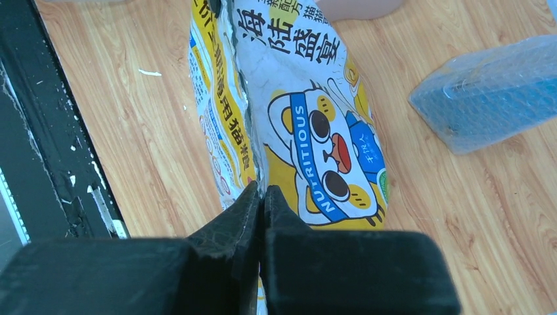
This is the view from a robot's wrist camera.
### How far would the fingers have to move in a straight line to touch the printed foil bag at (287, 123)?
Around 6 cm, I'd say.

